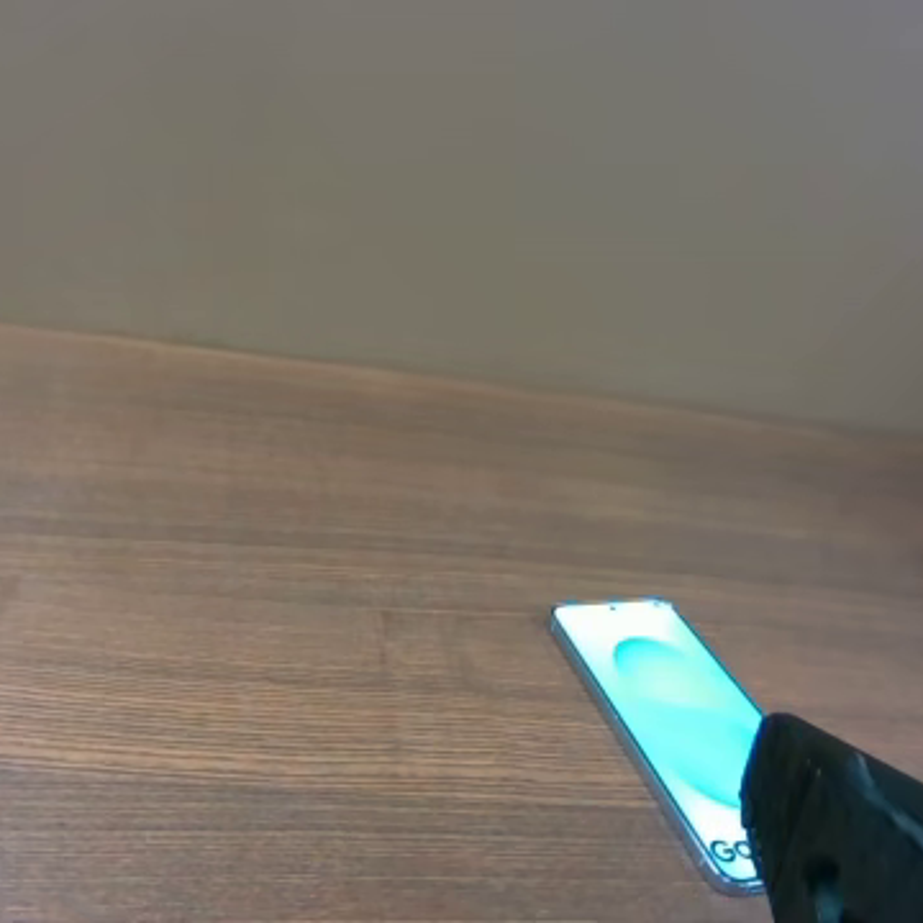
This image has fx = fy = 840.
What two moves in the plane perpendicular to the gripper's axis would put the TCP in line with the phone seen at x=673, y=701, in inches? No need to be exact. 5 in right and 7 in down
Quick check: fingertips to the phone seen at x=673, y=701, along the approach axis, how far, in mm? roughly 207 mm
